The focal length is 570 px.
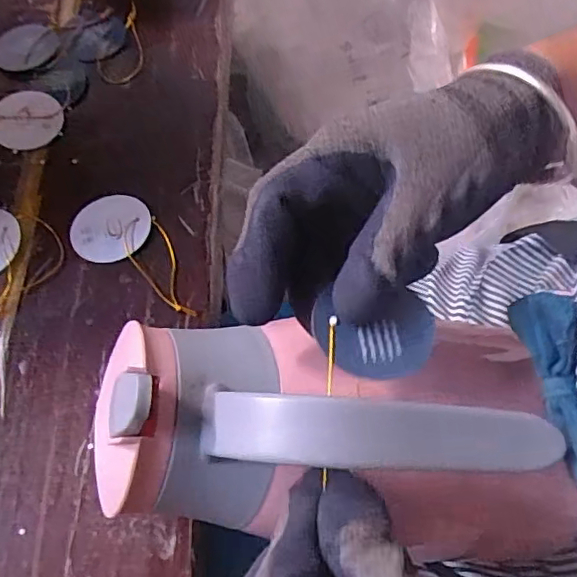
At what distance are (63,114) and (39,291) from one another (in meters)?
0.142

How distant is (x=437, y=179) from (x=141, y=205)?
0.716 feet

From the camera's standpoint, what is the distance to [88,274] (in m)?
0.367

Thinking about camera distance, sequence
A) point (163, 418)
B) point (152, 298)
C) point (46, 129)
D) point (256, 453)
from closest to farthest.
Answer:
point (256, 453) → point (163, 418) → point (152, 298) → point (46, 129)

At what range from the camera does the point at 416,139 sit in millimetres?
246

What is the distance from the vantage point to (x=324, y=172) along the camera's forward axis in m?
0.239

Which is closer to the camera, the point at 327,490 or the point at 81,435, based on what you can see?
the point at 327,490

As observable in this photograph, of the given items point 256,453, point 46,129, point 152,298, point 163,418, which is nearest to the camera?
point 256,453

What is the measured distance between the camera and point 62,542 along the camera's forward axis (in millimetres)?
302

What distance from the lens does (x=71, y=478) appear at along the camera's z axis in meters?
0.316

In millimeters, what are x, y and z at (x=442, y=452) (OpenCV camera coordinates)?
(56, 59, 206)

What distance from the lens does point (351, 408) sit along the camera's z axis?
19.8 centimetres

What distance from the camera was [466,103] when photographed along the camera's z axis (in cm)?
24.8

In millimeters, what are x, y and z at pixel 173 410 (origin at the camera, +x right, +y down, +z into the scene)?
(-47, 50, 233)

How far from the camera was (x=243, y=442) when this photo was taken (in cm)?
20.4

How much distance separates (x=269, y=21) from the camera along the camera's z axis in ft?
1.938

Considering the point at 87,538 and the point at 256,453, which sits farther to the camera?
the point at 87,538

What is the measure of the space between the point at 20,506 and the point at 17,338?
0.326 feet

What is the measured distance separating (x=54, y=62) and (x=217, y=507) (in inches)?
14.14

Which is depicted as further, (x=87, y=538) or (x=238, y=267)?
(x=87, y=538)

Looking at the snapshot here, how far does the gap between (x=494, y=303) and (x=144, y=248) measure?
0.834 ft

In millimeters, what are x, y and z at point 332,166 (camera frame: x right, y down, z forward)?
(18, -51, 241)

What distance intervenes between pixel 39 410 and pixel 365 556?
0.222m
